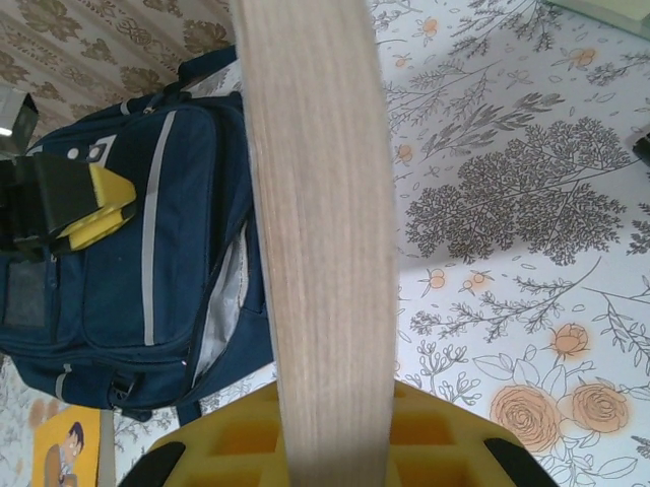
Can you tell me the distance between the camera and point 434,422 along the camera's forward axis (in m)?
0.068

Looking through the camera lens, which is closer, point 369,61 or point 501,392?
point 369,61

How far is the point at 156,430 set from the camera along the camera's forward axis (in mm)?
408

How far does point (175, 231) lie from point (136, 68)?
38.0cm

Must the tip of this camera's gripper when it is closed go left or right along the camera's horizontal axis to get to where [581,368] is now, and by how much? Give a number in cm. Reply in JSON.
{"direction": "right", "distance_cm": 15.1}

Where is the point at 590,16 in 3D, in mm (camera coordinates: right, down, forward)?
(197, -170, 293)

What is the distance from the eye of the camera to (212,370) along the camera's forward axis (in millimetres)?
334

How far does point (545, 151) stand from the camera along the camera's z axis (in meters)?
0.284

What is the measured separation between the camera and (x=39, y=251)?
11.98 inches

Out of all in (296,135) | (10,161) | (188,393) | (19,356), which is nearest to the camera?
(296,135)

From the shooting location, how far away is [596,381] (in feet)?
0.756

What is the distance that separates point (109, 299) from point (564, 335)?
374 mm

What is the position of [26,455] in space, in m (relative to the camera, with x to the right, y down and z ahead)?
(-0.400, 0.282, 0.522)

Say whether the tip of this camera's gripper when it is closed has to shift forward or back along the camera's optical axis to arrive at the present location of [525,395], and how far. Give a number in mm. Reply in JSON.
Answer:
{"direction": "forward", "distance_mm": 154}

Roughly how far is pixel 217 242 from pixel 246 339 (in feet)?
0.276

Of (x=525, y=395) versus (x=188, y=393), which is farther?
(x=188, y=393)

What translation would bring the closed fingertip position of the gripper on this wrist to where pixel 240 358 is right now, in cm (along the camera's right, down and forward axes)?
(-7.5, 6.1, 23.8)

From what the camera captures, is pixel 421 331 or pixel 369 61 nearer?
pixel 369 61

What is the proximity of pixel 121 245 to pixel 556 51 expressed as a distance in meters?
0.403

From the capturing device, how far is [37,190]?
0.892 ft

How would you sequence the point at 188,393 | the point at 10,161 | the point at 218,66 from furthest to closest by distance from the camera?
the point at 218,66
the point at 188,393
the point at 10,161

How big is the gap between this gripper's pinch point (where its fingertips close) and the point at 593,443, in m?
0.214

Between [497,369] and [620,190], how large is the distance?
14.1 cm

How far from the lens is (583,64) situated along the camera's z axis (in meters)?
0.287

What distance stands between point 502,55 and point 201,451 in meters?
0.363

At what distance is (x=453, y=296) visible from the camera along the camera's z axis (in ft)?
0.947

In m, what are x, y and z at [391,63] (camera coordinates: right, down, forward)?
(0.062, -0.176, 0.386)
